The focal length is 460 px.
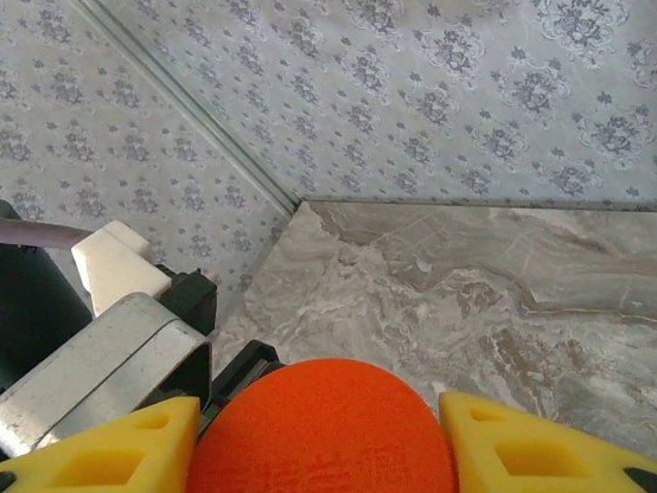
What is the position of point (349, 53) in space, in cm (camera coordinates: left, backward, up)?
(-2.4, -53.2, 22.2)

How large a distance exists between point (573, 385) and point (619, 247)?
158 millimetres

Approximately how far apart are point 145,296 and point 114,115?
0.716 m

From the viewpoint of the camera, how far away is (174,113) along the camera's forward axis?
2.579 feet

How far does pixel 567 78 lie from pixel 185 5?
1.555ft

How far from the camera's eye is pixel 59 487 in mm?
61

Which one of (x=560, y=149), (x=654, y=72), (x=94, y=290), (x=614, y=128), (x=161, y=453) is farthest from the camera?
(x=560, y=149)

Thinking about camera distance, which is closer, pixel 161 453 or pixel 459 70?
pixel 161 453

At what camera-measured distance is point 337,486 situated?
0.076 m

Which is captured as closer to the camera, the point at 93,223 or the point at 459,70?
the point at 459,70

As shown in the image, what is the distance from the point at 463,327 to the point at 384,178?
0.276m

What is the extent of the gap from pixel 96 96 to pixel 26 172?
0.156 meters

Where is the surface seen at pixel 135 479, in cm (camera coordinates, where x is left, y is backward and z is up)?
(2.6, -6.2, -3.2)

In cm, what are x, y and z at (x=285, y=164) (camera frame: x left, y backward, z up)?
(8.0, -84.5, 15.1)

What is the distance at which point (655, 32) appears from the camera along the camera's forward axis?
0.357 m

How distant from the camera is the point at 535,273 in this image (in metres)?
0.525

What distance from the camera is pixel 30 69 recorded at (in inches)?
25.17

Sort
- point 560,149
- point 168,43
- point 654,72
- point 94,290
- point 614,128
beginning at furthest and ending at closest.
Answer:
point 168,43 → point 560,149 → point 614,128 → point 654,72 → point 94,290

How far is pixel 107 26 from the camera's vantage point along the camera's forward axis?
694 mm

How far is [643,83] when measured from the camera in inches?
15.52

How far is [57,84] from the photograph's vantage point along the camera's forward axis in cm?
66.4

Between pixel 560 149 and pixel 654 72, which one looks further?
pixel 560 149

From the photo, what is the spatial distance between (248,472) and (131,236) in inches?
3.12
